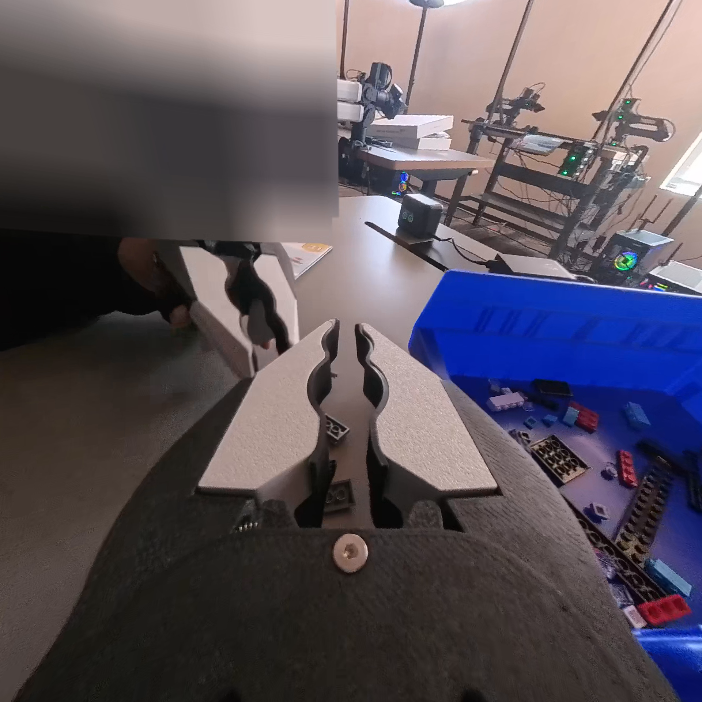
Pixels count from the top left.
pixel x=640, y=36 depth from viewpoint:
2.26 meters.
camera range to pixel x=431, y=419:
0.08 meters.
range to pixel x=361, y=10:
3.67 meters.
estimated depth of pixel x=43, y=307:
0.26 meters.
